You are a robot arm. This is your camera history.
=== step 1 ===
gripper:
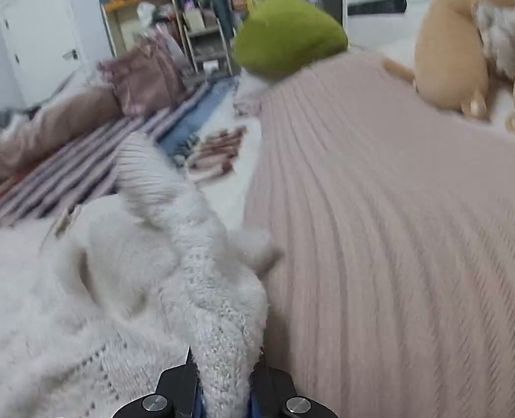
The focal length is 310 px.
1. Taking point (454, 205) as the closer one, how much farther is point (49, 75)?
2571 mm.
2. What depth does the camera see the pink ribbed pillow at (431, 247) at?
121 mm.
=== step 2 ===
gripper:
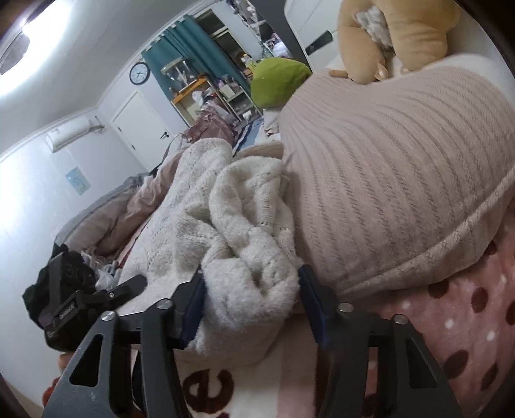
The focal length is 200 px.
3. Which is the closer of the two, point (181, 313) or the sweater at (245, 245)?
Point (181, 313).
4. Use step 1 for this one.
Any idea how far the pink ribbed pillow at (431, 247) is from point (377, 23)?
996 mm.
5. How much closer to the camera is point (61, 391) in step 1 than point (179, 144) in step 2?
933 mm.
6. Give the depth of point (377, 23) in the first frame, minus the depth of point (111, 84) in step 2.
-1522 mm.
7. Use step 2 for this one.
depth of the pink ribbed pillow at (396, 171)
95 mm.
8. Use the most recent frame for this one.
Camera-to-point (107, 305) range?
139 mm.
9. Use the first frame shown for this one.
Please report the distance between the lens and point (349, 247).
139 mm.
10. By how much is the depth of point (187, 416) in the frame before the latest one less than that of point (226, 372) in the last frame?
83 mm.
